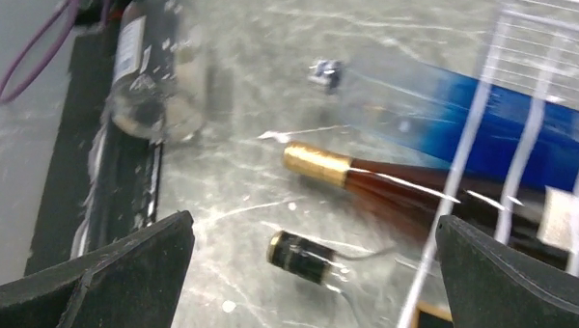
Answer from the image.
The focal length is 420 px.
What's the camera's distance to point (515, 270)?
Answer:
The depth is 8.6 centimeters.
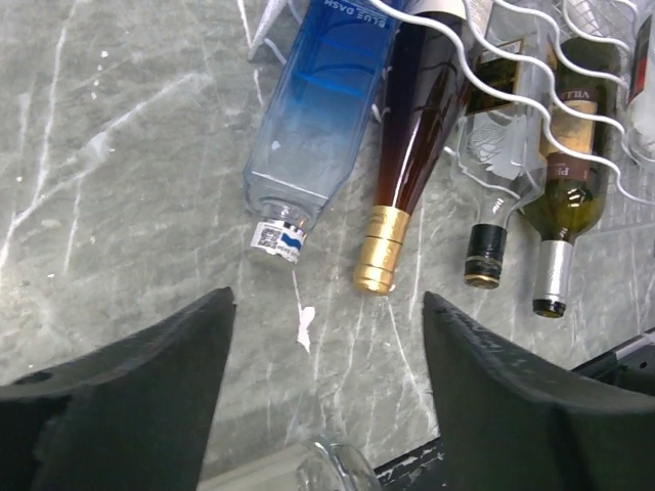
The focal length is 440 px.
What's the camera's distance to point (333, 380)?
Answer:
The depth is 33.2 centimeters.
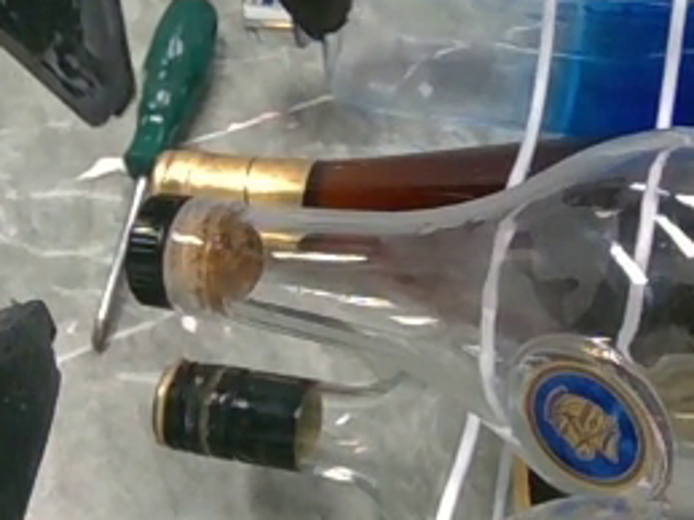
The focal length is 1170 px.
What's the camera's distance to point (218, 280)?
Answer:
The depth is 28.0 centimeters.
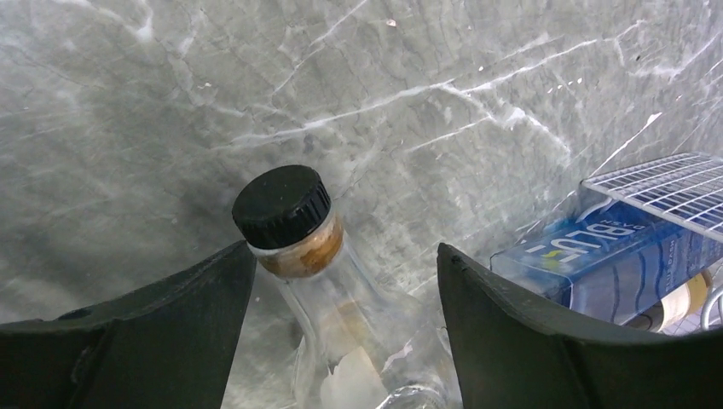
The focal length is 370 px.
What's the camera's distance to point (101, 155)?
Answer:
The depth is 12.4 centimeters.
